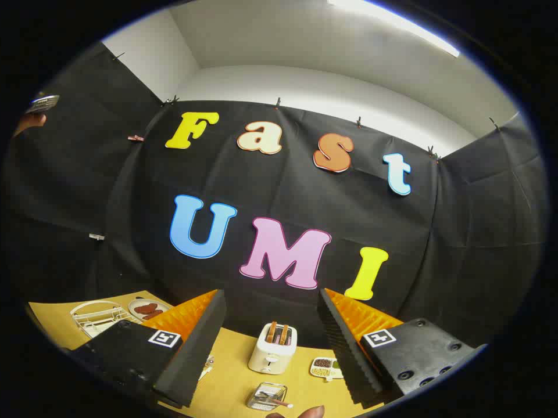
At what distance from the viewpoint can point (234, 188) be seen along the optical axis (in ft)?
2.828

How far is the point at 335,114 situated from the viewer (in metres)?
1.002

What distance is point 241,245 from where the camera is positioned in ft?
2.596

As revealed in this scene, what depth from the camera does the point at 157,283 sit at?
0.757 metres

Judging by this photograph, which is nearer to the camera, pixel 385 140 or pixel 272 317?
pixel 272 317

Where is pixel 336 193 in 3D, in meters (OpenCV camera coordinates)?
(0.266, -0.086, 0.847)

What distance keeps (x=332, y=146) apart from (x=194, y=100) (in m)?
1.085

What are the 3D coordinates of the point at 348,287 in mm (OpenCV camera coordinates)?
(312, 398, 741)

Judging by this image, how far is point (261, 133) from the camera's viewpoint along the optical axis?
0.945m

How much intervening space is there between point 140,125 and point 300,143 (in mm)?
1101

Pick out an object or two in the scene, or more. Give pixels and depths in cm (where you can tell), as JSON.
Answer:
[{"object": "small plate", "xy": [135, 309], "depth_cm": 49.6}, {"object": "white toaster", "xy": [272, 348], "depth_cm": 39.2}, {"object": "tan table", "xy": [230, 377]}, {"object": "clear basket", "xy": [267, 396]}]

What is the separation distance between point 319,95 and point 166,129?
1.043 m

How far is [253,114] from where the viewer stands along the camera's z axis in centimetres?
98.8

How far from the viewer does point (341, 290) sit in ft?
2.417

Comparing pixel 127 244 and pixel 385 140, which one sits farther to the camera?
pixel 385 140

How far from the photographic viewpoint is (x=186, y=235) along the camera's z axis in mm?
807

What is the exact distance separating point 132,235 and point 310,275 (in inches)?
38.12

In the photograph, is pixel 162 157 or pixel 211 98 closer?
pixel 162 157
